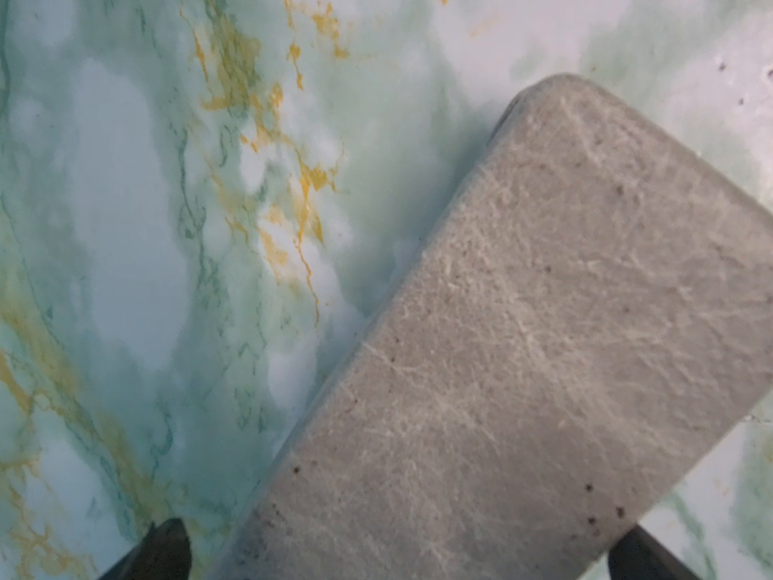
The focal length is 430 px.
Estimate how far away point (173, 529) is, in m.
0.09
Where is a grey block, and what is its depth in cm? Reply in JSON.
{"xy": [610, 301], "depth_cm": 7.7}
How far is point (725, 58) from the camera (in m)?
0.10
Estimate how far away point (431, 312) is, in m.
0.08
